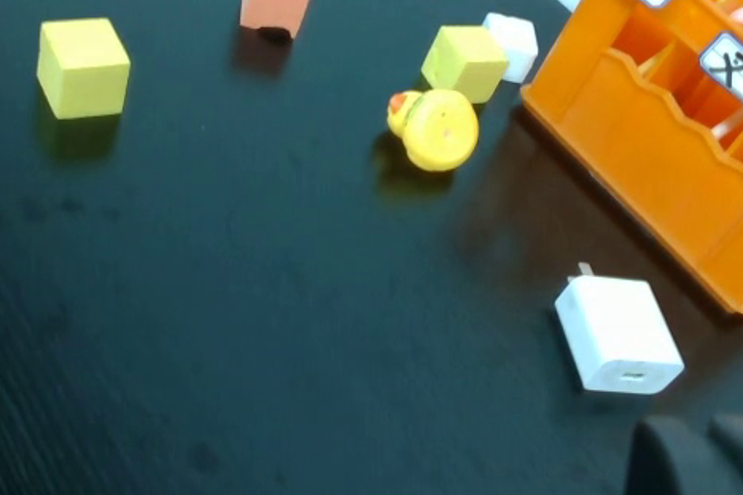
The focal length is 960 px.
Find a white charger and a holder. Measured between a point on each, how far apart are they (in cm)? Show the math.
White charger: at (618, 333), depth: about 48.6 cm
Holder: at (699, 161), depth: about 55.2 cm
Gap in the image plane: about 11.2 cm
Depth gap = 55.2 - 48.6 = 6.6 cm
Distance = sqrt(gap in the image plane^2 + depth gap^2) = sqrt(11.2^2 + 6.6^2) = 13.0 cm
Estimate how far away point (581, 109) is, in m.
0.605
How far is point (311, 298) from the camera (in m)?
0.474
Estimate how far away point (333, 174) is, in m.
0.535
